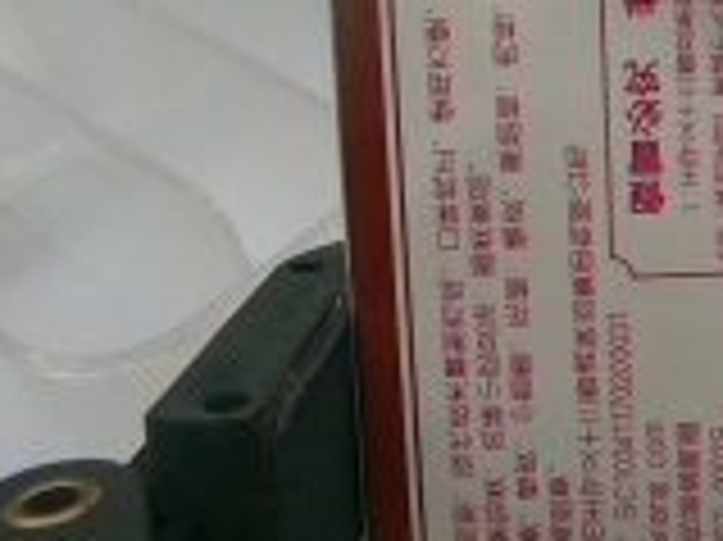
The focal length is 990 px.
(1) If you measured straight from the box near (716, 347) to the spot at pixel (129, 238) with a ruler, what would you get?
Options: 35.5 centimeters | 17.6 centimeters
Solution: 17.6 centimeters
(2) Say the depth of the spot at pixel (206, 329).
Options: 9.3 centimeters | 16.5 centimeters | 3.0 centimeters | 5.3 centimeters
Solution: 16.5 centimeters
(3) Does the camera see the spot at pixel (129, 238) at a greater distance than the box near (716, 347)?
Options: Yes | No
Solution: Yes
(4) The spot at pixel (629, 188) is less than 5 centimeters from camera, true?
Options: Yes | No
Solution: No
